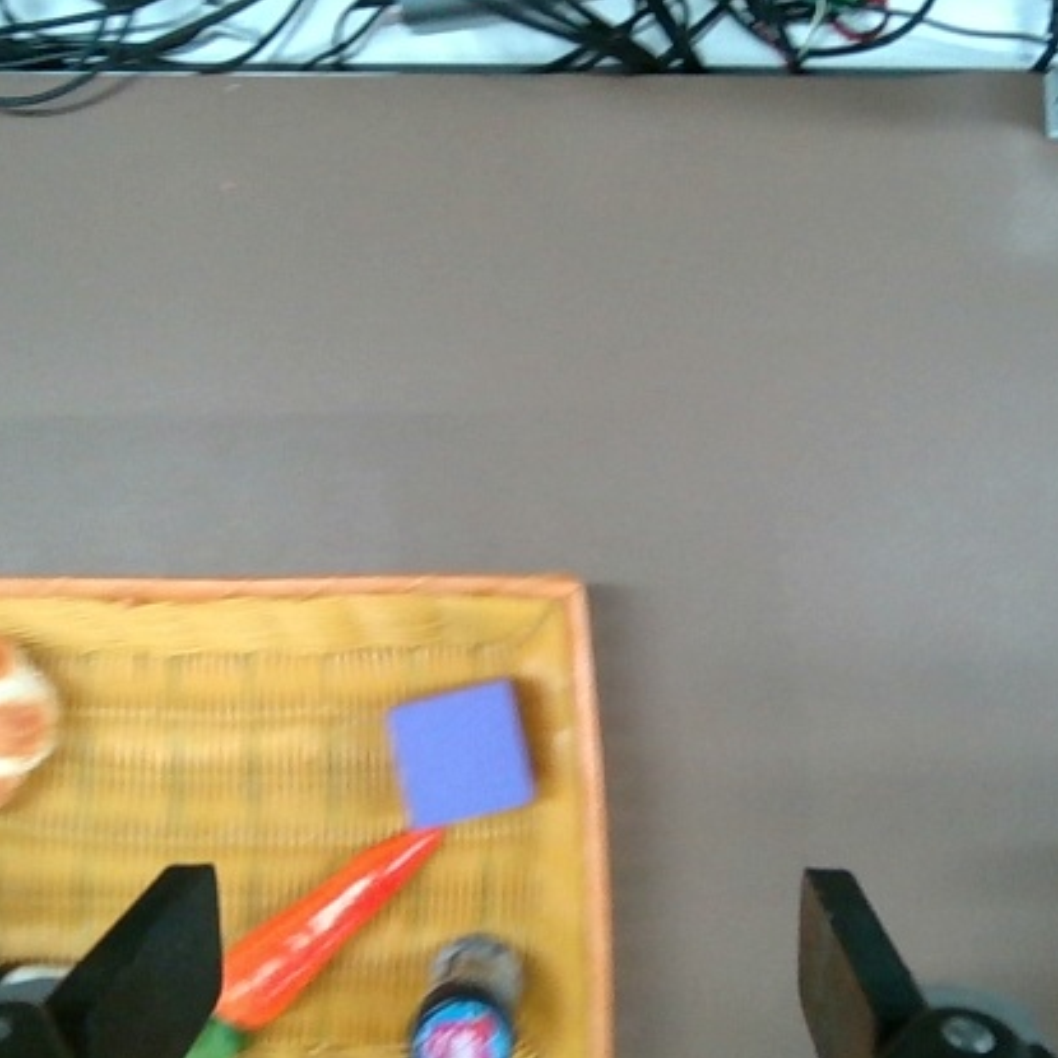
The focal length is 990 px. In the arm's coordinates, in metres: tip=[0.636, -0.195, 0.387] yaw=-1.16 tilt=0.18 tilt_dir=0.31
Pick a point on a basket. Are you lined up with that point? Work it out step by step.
Basket: pixel (225, 702)
Where the gripper would land: (541, 737)
Offset right in the image ≈ -0.174 m
Offset up in the image ≈ 0.018 m
Image right, in the arm's axes = (cos(yaw), sin(yaw)) = (cos(-1.16), sin(-1.16)) = (0.399, -0.917)
Image up, in the arm's axes = (-sin(yaw), cos(yaw)) = (0.917, 0.399)
Move = offset right · image right + offset up · image up = -0.174 · (0.399, -0.917) + 0.018 · (0.917, 0.399) = (-0.053, 0.167) m
Goal = tip + move = (0.636, -0.195) + (-0.053, 0.167) = (0.583, -0.028) m
Length of the move = √((-0.053)² + 0.167²) = 0.175 m
Lined up (within 0.02 m)? 0.175 ≥ 0.02, so no
